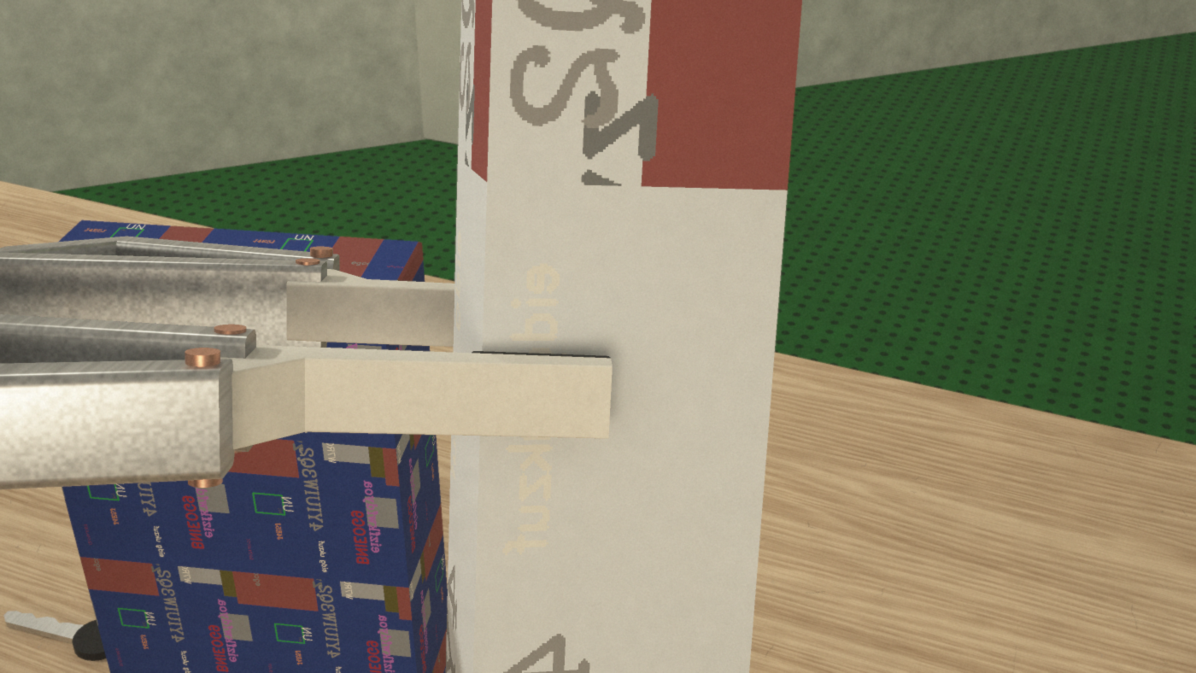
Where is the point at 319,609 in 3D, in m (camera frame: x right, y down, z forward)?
(-0.085, 0.083, 0.392)

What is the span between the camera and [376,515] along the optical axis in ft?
1.214

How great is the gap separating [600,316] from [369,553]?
20.4 centimetres

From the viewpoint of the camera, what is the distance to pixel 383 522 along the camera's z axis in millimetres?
371

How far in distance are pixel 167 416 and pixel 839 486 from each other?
44.2 cm

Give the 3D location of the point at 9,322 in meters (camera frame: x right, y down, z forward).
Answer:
(-0.084, -0.002, 0.184)

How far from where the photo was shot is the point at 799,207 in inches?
107.02

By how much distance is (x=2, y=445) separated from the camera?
162 mm

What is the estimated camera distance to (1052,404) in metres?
2.088

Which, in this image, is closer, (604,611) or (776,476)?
(604,611)

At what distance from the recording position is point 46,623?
49.3cm

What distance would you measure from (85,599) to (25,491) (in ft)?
0.279

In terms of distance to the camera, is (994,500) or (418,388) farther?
(994,500)

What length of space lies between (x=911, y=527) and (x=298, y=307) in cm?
37.3

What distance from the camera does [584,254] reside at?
7.63 inches

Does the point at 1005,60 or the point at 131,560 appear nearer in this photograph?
the point at 131,560

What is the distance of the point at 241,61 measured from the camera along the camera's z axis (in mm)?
2787
